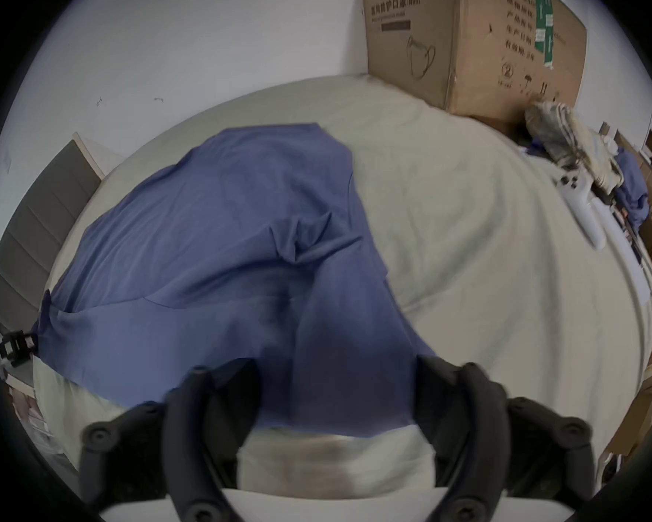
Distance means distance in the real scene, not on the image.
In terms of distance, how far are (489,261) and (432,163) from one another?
177 millimetres

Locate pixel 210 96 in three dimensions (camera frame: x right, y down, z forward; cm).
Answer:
(-51.1, -71.7, 65.1)

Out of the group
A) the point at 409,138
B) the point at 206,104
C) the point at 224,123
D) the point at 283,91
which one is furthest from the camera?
the point at 206,104

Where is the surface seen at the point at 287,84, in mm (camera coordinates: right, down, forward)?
(-154, -668, 619)

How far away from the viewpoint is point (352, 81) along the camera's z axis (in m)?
0.55

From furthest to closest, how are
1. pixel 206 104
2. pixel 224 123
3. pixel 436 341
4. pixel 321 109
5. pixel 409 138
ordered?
pixel 206 104 > pixel 224 123 > pixel 321 109 > pixel 409 138 > pixel 436 341

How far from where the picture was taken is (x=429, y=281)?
199mm

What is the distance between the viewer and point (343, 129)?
1.151 feet

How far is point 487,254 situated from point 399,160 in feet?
0.61

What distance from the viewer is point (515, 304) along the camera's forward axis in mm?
174

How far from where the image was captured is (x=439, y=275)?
0.20 m

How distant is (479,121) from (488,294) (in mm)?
435

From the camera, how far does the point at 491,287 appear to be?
18.8cm

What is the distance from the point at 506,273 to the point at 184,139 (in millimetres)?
853

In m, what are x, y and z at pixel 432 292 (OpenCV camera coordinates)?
(0.106, 0.032, 0.194)

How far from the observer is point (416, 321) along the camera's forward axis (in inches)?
7.19

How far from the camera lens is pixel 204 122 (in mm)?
562

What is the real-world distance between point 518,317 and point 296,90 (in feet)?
2.64

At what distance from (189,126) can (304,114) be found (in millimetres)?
514

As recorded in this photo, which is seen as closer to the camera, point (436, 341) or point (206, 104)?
point (436, 341)

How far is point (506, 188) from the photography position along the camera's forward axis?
9.78 inches

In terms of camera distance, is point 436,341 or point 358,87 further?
point 358,87

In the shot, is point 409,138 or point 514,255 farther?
point 409,138
